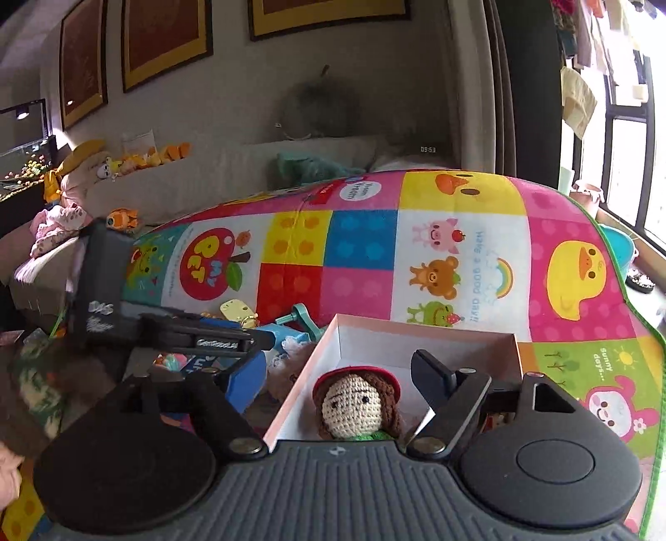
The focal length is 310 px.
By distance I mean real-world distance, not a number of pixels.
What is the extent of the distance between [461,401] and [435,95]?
125.7cm

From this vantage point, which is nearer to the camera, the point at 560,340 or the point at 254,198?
the point at 560,340

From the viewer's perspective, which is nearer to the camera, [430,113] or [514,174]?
[514,174]

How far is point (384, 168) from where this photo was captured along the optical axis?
830mm

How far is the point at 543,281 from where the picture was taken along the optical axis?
0.38m

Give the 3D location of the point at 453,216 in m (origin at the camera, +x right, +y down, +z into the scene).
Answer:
(0.168, -0.096, 0.423)

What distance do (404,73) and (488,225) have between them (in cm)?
94.7

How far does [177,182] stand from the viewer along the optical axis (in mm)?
1212

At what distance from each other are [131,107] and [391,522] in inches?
80.80

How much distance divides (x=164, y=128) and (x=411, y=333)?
1.67 m

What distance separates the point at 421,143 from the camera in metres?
0.95

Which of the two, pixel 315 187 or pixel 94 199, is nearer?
pixel 315 187

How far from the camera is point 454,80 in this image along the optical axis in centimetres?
63.2

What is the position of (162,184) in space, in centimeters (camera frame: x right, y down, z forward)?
(-82.4, -45.8, 124.1)

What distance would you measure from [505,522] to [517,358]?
0.859 ft

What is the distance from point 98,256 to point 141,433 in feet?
0.45

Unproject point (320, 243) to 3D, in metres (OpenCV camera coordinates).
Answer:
(-0.026, -0.057, 0.454)

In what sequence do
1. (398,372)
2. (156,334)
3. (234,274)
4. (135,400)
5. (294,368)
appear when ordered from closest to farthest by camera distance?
1. (135,400)
2. (156,334)
3. (294,368)
4. (398,372)
5. (234,274)

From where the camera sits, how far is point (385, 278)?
1.389ft

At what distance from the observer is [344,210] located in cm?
47.2

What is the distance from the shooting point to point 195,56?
1097 mm

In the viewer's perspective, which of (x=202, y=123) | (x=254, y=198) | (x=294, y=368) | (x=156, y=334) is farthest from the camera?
(x=202, y=123)

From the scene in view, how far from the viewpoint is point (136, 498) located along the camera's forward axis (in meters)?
0.04
